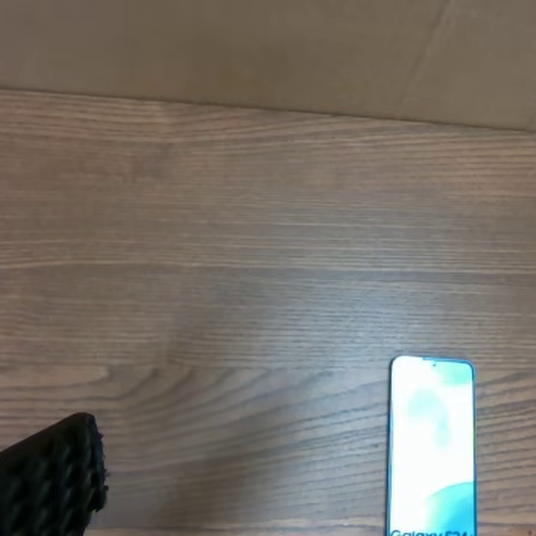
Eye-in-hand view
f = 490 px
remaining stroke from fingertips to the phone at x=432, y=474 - 0.218 m
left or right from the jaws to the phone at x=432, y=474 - right
